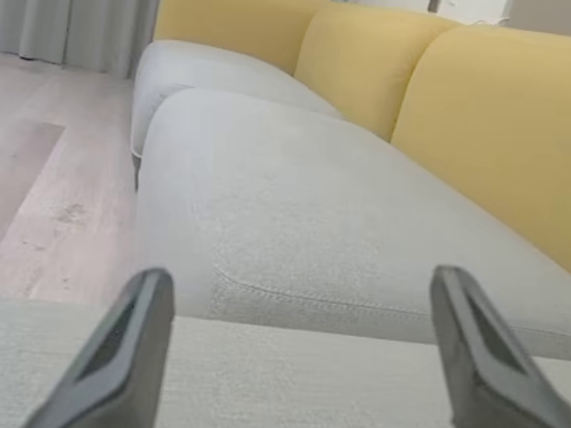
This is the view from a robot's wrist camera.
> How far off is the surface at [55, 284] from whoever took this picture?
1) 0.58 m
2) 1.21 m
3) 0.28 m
2
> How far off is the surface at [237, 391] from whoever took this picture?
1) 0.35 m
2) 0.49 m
1
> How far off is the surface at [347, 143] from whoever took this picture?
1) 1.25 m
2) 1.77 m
1
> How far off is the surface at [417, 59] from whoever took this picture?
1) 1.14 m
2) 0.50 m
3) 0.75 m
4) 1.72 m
4
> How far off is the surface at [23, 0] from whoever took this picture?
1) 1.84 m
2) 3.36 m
2
